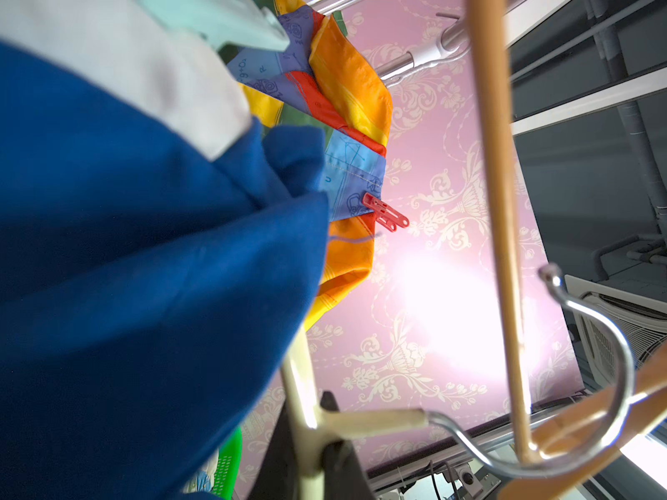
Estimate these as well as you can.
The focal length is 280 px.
Camera distance of the spot at (432, 399)? Measure in centimetres. Format: JSON Answer: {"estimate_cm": 74.3}
Give the depth of the spot at (270, 99) relative to the camera. Measure in centimetres. Format: JSON Answer: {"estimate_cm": 27.0}
In this picture, how far from the camera is the spot at (480, 431)? Measure in centimetres. Format: JSON Answer: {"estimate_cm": 76.0}
Tell me how far into the scene the spot at (403, 169) sits, measured from the camera. Measure in centimetres. Format: JSON Answer: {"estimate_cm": 63.9}
the depth at the spot at (462, 236)? Measure in centimetres. Format: JSON Answer: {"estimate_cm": 67.9}
The spot at (332, 342) is how far from the camera? Measure in centimetres. Format: JSON Answer: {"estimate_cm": 69.3}
From the camera, how far is the spot at (328, 442)? Measure in centimetres. Format: JSON Answer: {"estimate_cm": 7.2}
Could you tell me how far apart the spot at (432, 399) and the spot at (462, 236) really are? Measure in centimetres. Format: JSON Answer: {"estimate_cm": 39.3}
